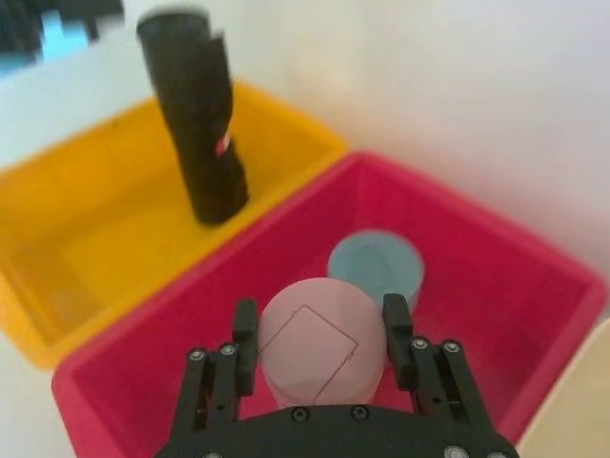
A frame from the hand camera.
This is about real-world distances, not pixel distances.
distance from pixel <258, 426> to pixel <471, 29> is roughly 32 centimetres
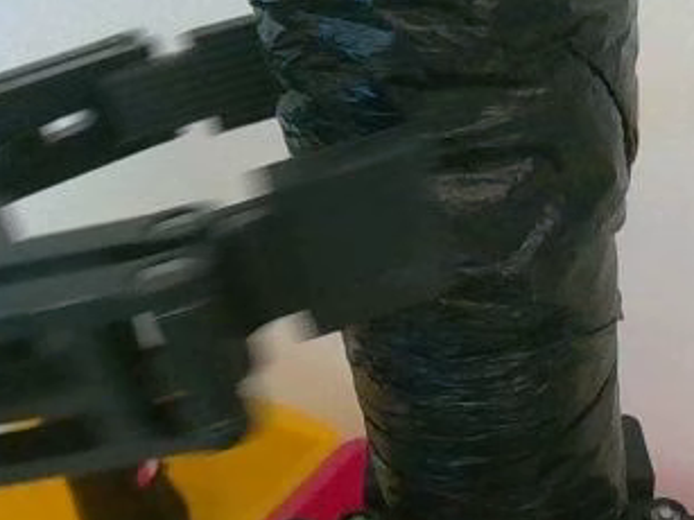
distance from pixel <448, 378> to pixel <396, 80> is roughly 5 centimetres
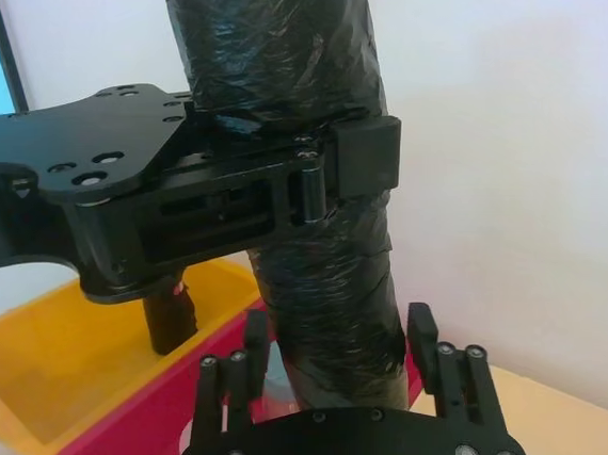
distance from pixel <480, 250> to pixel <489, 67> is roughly 15 centimetres
